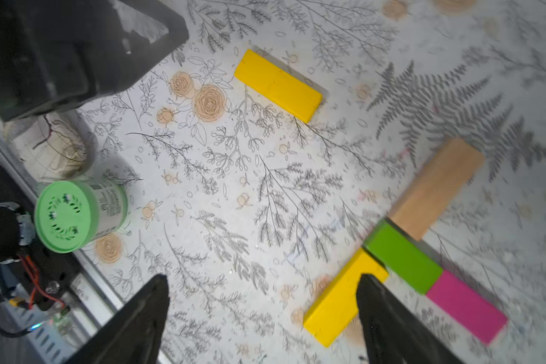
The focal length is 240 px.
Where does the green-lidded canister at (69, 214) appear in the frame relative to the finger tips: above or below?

Above.

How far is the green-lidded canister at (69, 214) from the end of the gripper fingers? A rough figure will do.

25 cm.

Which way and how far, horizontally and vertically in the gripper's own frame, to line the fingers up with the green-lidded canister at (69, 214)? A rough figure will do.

Left: 20 cm; down: 7 cm.

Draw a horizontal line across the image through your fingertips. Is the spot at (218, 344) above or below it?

Below.

